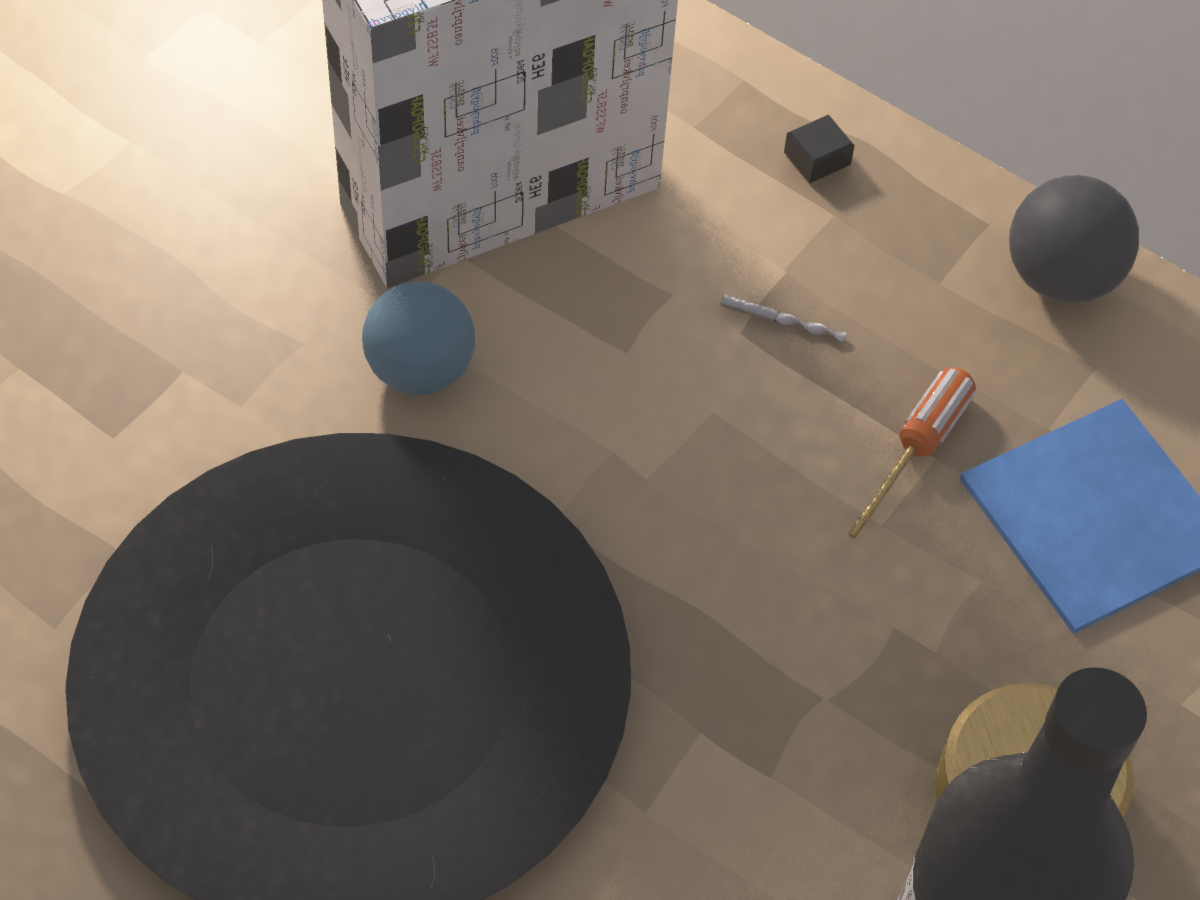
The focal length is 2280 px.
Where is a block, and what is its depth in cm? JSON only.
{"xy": [819, 148], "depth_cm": 123.6}
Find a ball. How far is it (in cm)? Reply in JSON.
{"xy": [418, 338], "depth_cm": 111.7}
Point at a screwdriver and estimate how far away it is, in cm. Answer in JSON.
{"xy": [926, 427], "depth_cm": 113.9}
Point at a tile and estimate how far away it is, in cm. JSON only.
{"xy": [1093, 514], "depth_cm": 113.2}
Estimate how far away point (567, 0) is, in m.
1.081
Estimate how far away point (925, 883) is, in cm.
84.5
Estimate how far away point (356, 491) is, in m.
1.116
